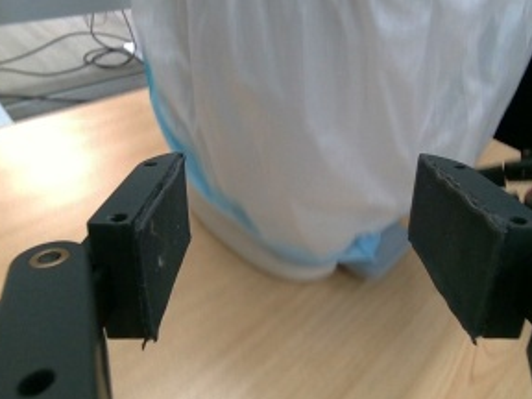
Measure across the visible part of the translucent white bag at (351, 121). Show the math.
Real size ~ 22.3 cm
Opposite edges: (159, 121), (497, 121)
Apparent size = 497 - 159 = 338 px
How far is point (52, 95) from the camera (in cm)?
175.3
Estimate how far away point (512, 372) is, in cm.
29.4
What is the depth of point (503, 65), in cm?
21.2
